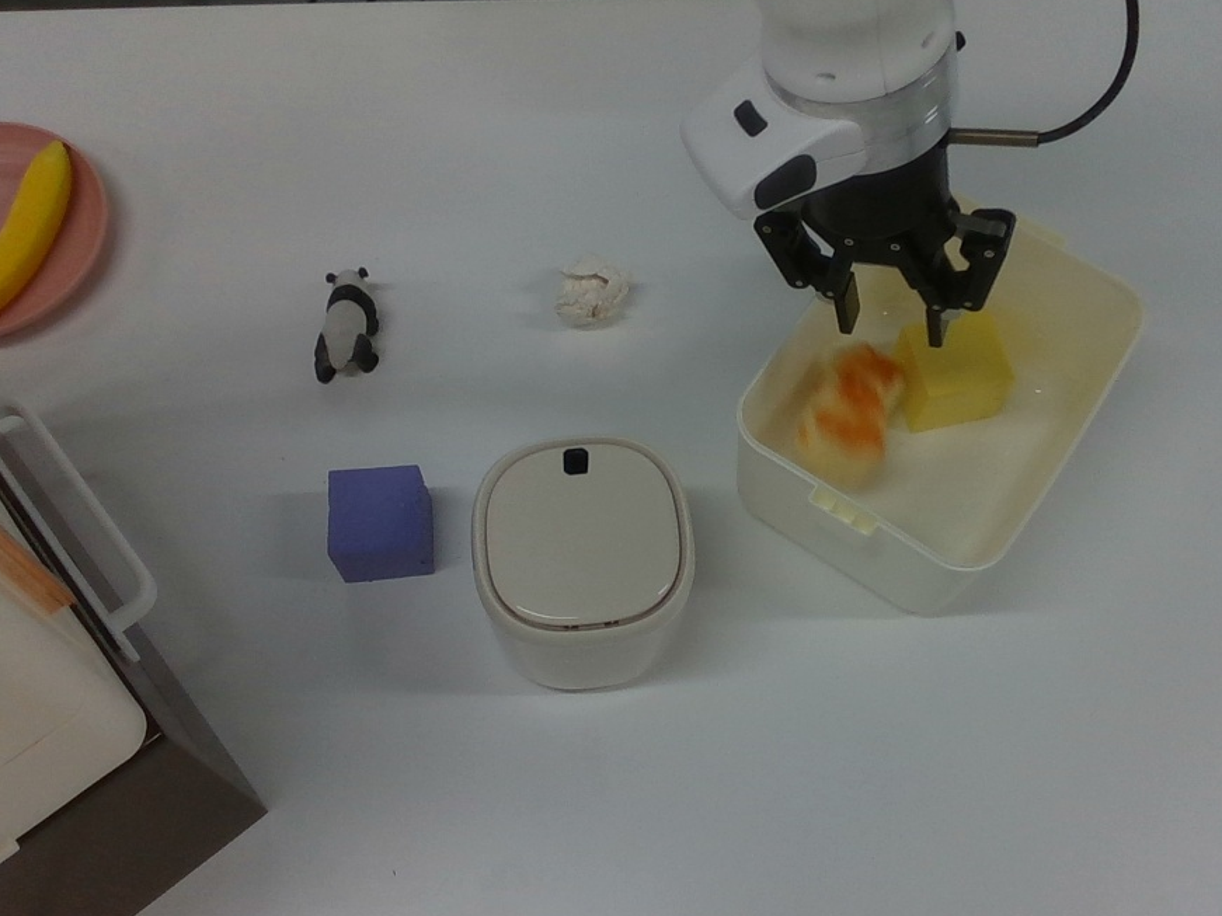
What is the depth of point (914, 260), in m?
0.668
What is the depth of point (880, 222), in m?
0.624
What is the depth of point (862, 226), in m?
0.629
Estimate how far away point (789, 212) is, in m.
0.691
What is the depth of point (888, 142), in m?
0.571
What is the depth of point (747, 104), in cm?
58.2
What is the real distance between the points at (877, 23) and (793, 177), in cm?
8.3
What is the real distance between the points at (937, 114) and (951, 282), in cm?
14.5
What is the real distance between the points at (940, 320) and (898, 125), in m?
0.184
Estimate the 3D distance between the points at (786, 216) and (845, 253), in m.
0.040
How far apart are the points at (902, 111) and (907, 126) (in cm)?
1.1
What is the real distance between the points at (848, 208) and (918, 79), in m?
0.086
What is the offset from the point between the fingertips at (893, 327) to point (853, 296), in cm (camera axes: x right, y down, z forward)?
-2.5, -1.8, -0.5
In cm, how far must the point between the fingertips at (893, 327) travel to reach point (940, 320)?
3.9
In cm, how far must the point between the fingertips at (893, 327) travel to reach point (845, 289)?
4.4
